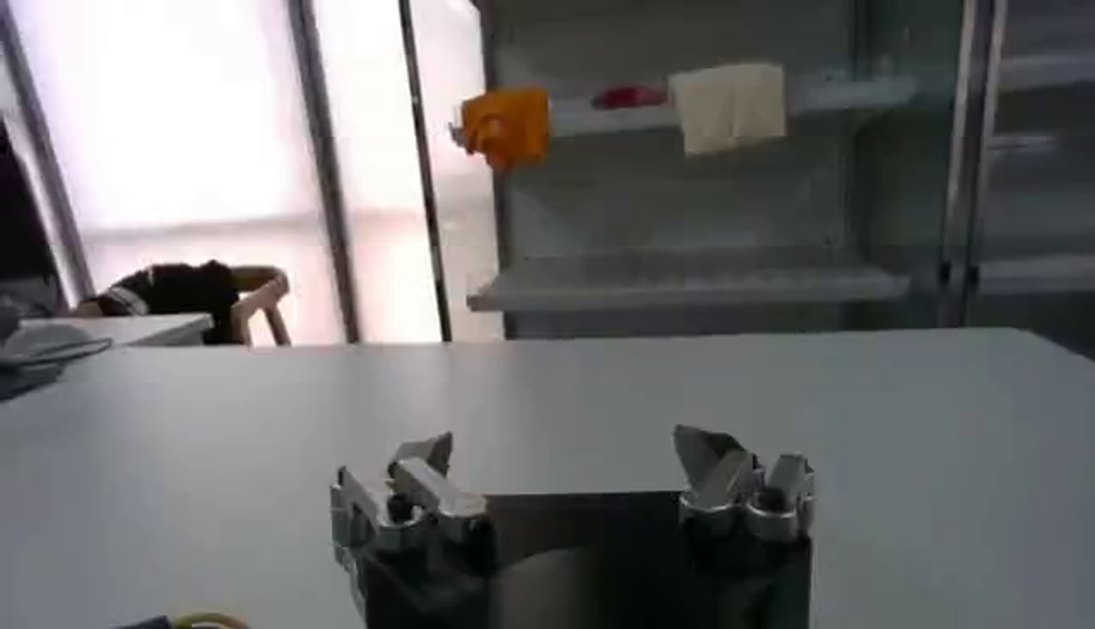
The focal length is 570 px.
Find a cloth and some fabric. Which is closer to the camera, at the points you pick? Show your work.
Cloth: at (728, 96), depth ≈ 105.7 cm
Fabric: at (173, 289), depth ≈ 181.2 cm
Compare the depths: 105.7 < 181.2
Answer: cloth
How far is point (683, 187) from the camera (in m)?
1.451
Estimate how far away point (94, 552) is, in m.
0.341
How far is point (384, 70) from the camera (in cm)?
177.7
